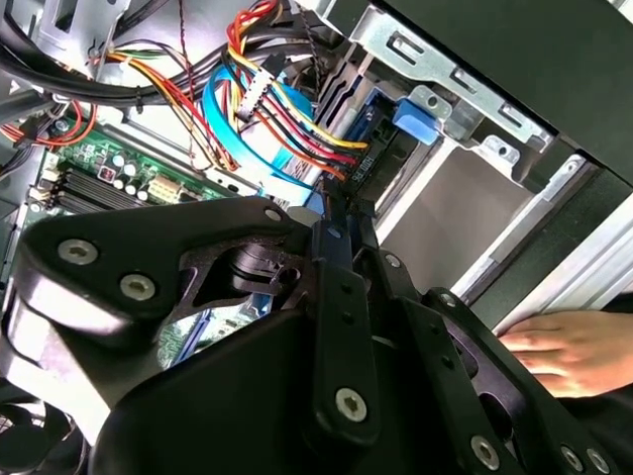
Estimate the distance from the camera to point 113,227.
(a) 8 cm (b) 4 cm (c) 14 cm
Answer: a
Please tell me the depth of point 599,18 as seen from the camera.
(a) 3 cm (b) 8 cm (c) 5 cm (d) 12 cm
Answer: d
Point 110,34 is how far from the camera?
(a) 43 cm (b) 83 cm (c) 11 cm (d) 22 cm
Answer: d
